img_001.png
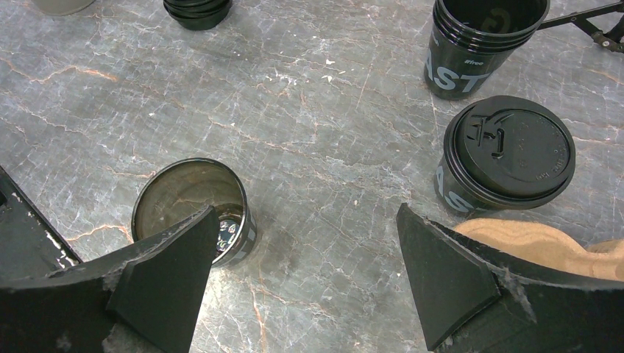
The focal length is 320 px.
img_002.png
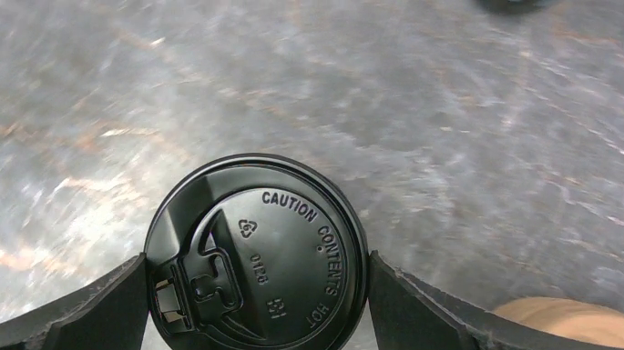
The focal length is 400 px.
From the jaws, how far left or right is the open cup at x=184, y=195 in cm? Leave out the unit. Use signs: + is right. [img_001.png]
-10.5
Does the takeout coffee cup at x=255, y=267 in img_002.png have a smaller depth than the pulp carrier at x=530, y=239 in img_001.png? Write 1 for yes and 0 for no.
1
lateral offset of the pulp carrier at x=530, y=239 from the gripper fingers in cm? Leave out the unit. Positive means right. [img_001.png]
+16.1
